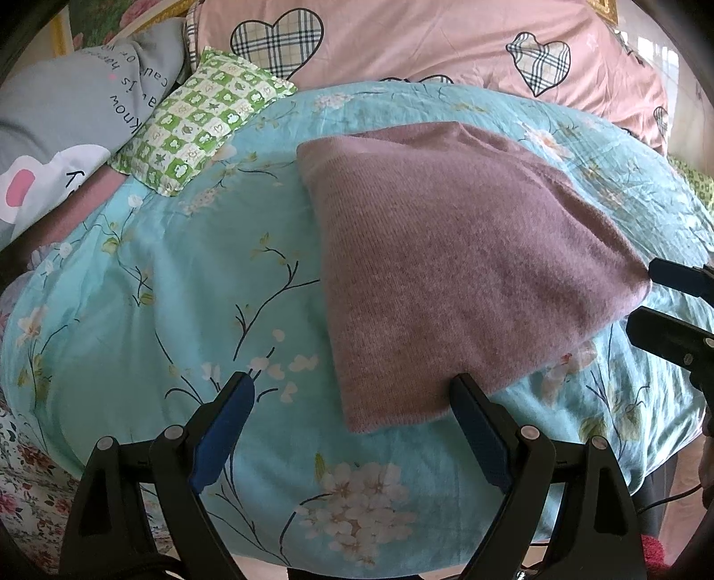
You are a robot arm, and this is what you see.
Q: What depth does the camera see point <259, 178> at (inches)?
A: About 12.2 inches.
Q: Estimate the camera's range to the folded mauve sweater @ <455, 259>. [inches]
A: About 5.0 inches.
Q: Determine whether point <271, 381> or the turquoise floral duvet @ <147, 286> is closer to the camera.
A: Point <271, 381>.
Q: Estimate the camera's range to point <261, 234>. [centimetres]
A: About 23.8 centimetres.
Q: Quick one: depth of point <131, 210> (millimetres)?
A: About 330 millimetres.
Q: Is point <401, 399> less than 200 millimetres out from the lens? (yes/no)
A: Yes.
